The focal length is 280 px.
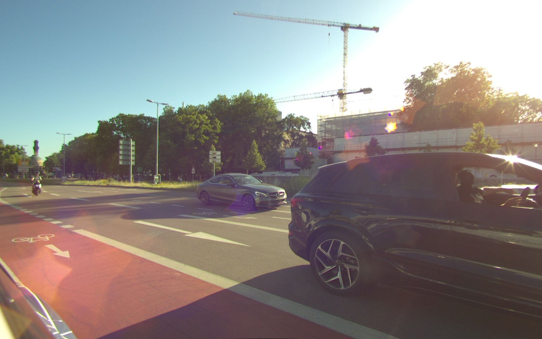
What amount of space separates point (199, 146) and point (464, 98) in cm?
5156

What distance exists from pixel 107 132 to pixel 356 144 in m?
67.4

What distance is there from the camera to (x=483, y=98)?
1863 inches

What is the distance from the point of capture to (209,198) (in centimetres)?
1231

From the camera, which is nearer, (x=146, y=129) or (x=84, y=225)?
(x=84, y=225)

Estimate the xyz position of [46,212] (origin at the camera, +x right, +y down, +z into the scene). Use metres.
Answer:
(-8.72, 1.70, 11.15)

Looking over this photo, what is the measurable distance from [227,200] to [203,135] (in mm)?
58232

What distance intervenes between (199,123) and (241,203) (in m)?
60.1

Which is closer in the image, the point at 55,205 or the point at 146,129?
the point at 55,205

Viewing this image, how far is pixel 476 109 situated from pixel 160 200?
191 ft

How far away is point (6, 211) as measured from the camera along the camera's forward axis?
1177 cm

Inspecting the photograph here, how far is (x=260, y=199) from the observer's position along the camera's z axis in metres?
11.0

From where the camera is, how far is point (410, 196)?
9.50ft

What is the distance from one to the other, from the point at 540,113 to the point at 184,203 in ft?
239

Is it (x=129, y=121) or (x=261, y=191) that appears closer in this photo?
(x=261, y=191)

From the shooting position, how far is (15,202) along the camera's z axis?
15.5 m

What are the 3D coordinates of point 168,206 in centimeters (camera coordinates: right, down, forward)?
(-438, 167, 1258)

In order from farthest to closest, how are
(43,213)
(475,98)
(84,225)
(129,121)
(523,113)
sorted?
(129,121) > (523,113) > (475,98) > (43,213) > (84,225)

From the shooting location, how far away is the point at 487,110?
52358mm

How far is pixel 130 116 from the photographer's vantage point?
75.5 meters

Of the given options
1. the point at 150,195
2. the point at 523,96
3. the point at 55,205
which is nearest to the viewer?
the point at 55,205

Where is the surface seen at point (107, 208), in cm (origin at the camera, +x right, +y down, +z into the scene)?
(-699, 169, 1239)

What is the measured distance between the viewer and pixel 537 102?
5149 centimetres
